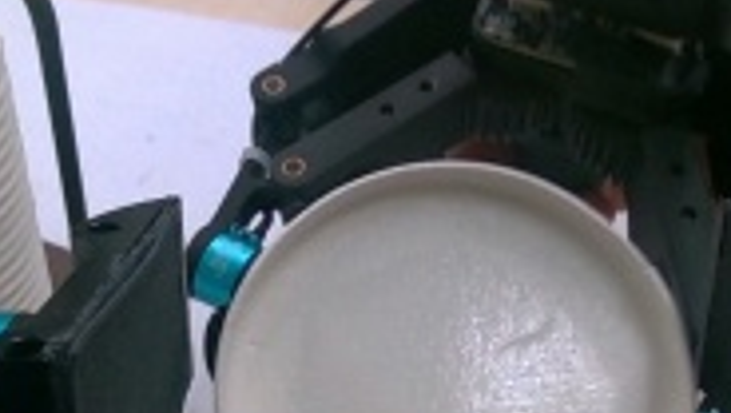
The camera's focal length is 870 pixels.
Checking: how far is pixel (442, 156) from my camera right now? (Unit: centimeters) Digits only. 19.1
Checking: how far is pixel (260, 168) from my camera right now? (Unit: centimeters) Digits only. 18.1
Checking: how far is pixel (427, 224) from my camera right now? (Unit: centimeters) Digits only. 10.5
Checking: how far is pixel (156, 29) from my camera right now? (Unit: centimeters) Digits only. 52.4
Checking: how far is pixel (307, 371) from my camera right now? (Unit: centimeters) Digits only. 9.6
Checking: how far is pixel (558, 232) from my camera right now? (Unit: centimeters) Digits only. 10.4
